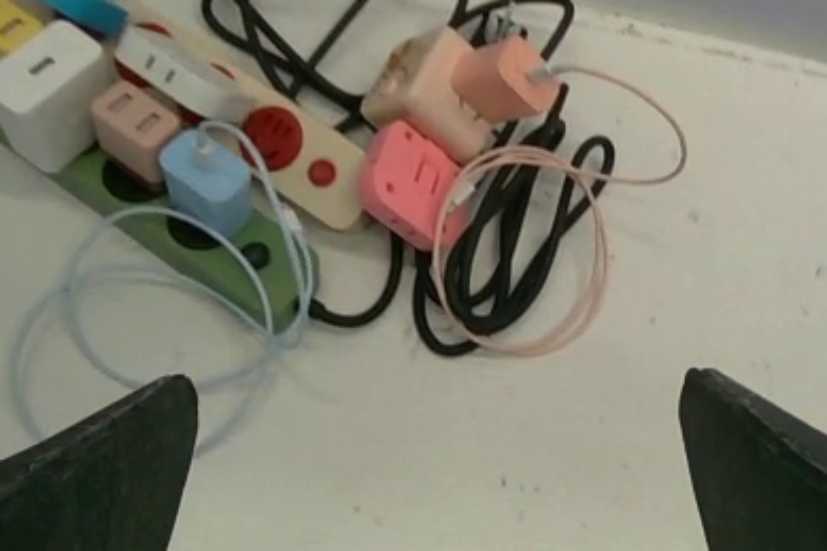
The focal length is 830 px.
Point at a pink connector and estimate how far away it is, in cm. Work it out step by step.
Pixel: (502, 79)
Endpoints: (473, 49), (538, 114)
Span in the image = sqrt((538 - 473)**2 + (114 - 49)**2) = 92 px
True span ~ 5.0 cm
Distance = focal length * true span / span in the image = 830 * 5.0 / 92 = 45.1 cm
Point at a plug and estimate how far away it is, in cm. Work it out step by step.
Pixel: (43, 86)
Endpoints: (5, 132), (108, 60)
Span in the image = sqrt((108 - 5)**2 + (132 - 60)**2) = 126 px
True span ~ 6.0 cm
Distance = focal length * true span / span in the image = 830 * 6.0 / 126 = 39.5 cm
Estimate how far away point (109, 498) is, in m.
0.11
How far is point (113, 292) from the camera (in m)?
0.44
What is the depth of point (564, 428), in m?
0.46
